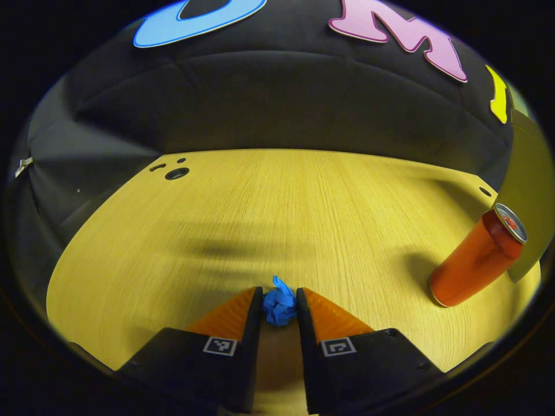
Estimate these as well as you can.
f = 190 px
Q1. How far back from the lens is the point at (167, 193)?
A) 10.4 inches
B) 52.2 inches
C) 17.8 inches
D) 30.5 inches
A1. A

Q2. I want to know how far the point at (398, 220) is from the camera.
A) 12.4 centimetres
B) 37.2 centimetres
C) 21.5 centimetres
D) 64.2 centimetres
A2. C

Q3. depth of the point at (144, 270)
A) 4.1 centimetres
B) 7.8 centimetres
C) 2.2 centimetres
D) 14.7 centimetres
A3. D

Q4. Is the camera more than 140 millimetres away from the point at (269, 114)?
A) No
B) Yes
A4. B

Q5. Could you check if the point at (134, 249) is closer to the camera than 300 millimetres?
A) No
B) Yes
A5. B

